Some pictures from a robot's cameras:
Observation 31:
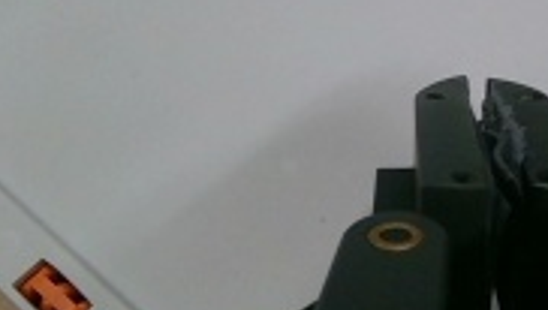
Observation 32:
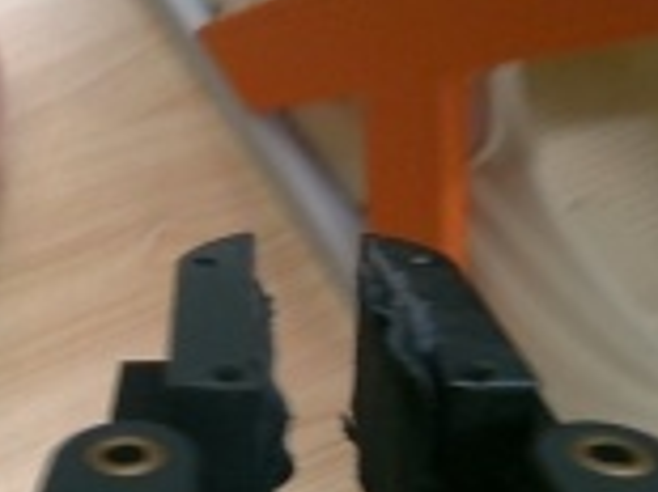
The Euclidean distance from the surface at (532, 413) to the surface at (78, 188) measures 0.214m.
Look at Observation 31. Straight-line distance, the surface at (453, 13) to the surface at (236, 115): 0.046m.
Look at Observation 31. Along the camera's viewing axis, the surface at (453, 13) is 0.122m out.
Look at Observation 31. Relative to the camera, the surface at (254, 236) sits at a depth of 0.105m.
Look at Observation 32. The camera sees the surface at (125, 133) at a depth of 0.288m.
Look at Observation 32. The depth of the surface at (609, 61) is 0.298m.
